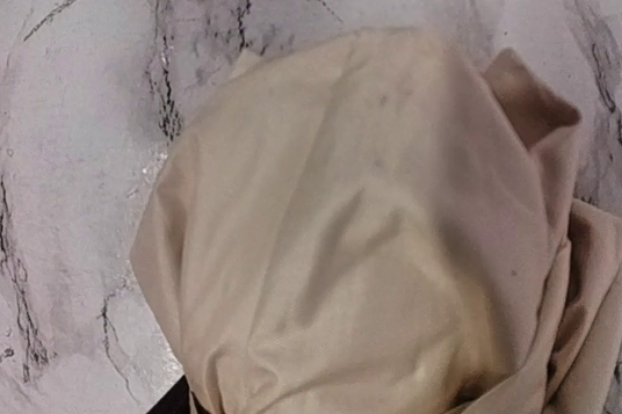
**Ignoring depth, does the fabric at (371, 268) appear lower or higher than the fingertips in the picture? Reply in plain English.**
The fabric at (371, 268) is higher in the picture.

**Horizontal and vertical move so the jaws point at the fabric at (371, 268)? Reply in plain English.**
Needs 0.4 cm right and 4.7 cm up to point at the fabric at (371, 268).

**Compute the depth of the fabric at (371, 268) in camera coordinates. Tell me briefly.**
About 6.2 cm from the camera.

